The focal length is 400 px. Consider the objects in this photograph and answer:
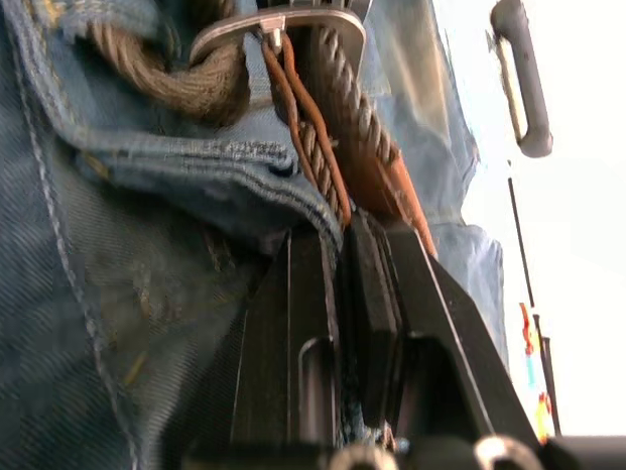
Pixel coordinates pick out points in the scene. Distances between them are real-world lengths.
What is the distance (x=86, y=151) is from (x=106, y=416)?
0.171ft

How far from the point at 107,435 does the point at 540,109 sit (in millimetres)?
571

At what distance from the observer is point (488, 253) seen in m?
0.37

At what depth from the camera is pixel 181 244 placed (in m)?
0.10

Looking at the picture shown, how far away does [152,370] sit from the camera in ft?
0.27

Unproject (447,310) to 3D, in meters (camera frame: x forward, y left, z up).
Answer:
(0.063, -0.022, -0.012)

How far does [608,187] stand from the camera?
540 millimetres

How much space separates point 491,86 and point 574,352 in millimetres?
395

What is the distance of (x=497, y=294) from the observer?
400 mm

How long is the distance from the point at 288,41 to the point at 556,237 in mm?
599

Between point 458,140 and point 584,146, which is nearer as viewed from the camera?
point 458,140

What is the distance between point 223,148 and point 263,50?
36 mm

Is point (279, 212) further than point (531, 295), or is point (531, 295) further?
point (531, 295)

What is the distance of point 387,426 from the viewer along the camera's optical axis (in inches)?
2.79

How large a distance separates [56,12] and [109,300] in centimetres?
6.0

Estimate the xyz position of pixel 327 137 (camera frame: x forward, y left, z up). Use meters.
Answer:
(0.094, -0.003, 0.023)

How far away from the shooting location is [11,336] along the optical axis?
0.232 feet

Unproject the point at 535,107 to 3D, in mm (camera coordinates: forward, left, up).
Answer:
(495, -281, 161)

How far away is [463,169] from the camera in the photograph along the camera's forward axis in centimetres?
39.2

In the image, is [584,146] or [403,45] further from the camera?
[584,146]

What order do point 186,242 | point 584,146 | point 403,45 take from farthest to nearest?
point 584,146
point 403,45
point 186,242

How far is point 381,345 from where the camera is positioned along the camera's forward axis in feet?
0.20

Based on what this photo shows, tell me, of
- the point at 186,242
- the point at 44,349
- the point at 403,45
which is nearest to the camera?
the point at 44,349
